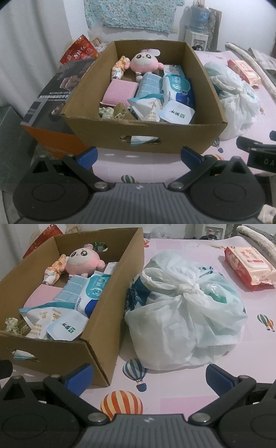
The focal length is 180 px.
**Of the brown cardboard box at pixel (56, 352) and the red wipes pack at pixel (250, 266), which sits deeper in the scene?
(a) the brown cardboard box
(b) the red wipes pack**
(b) the red wipes pack

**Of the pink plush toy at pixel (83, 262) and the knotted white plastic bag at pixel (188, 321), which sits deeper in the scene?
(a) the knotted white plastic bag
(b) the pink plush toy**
(b) the pink plush toy

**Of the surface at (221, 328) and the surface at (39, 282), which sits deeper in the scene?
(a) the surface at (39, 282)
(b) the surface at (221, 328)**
(a) the surface at (39, 282)

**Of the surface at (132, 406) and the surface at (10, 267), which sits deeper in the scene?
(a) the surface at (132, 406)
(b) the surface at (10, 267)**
(b) the surface at (10, 267)

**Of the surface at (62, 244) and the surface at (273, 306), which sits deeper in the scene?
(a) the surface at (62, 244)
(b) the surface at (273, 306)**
(a) the surface at (62, 244)

